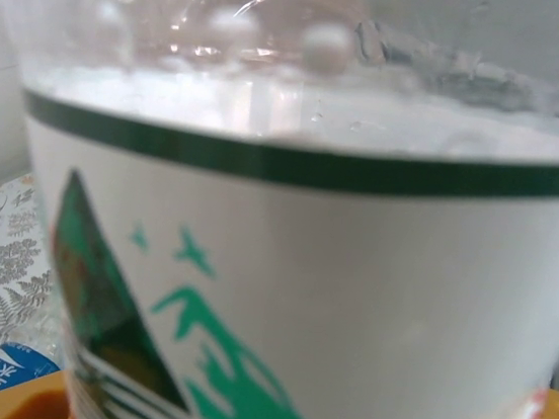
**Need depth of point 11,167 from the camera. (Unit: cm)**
58.0 cm

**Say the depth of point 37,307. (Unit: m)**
0.408 m

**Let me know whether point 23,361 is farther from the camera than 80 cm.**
no

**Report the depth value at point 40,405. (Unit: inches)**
2.6 in

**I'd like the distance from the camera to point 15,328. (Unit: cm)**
38.6 cm

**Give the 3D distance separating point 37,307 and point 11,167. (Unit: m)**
0.281 m

